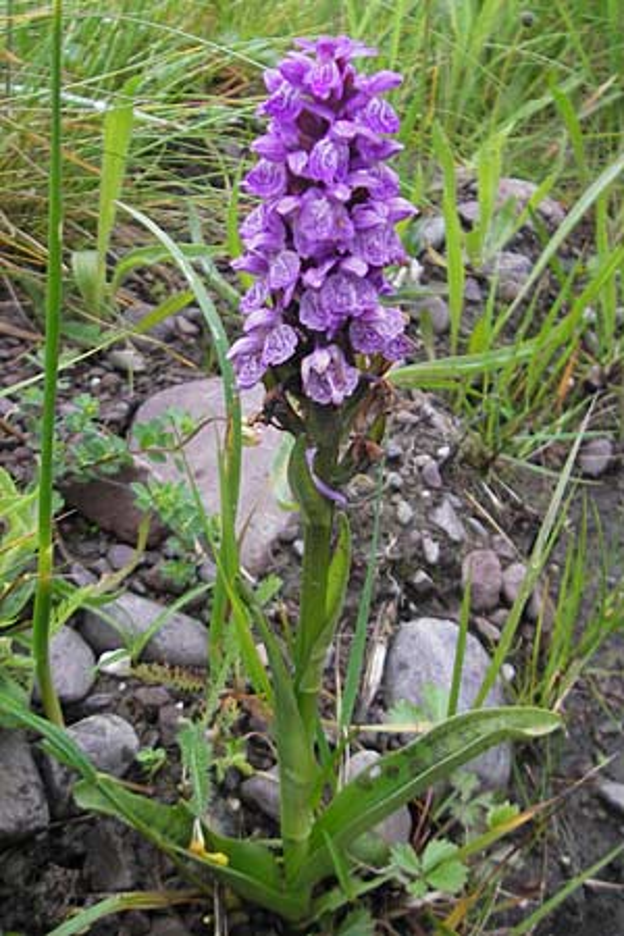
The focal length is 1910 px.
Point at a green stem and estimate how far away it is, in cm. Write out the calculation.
Location: (313, 616)
Opposite edges: (310, 743), (331, 508)
Size in pixels = sqrt((331 - 310)^2 + (743 - 508)^2) = 236 px
Real size: about 5.8 cm
Distance = focal length * real size / size in pixels = 1910 * 5.8 / 236 = 46.9 cm
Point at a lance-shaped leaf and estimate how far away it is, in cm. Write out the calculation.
Location: (290, 749)
Opposite edges: (242, 585), (298, 868)
Size in pixels = sqrt((298 - 242)^2 + (868 - 585)^2) = 288 px
Real size: about 7.3 cm
Distance = focal length * real size / size in pixels = 1910 * 7.3 / 288 = 48.4 cm
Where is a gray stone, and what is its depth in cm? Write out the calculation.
Location: (206, 469)
Opposite edges: (179, 385), (269, 560)
Size in pixels = sqrt((269 - 179)^2 + (560 - 385)^2) = 197 px
Real size: about 6.4 cm
Distance = focal length * real size / size in pixels = 1910 * 6.4 / 197 = 62.1 cm
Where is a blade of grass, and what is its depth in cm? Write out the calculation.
Location: (362, 618)
Opposite edges: (344, 731), (381, 466)
Size in pixels = sqrt((381 - 344)^2 + (731 - 466)^2) = 268 px
Real size: about 7.2 cm
Distance = focal length * real size / size in pixels = 1910 * 7.2 / 268 = 51.3 cm
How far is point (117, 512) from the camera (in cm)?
59.7
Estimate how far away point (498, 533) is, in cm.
65.9
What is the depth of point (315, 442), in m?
0.45
